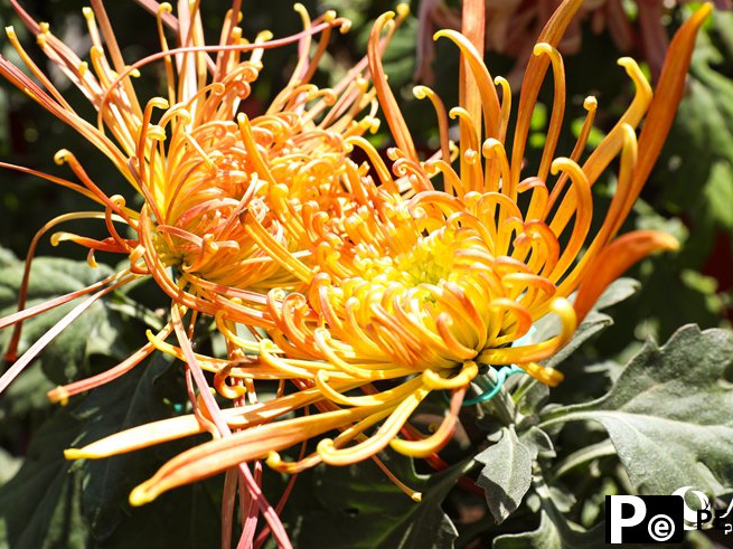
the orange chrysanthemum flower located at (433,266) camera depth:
0.34 meters
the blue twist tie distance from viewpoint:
0.35 meters
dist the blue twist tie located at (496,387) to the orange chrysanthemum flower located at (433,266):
0.03 meters
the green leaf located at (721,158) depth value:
0.51 meters
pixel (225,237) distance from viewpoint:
0.35 meters
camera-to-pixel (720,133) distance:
0.50 meters
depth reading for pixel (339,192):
0.35 meters
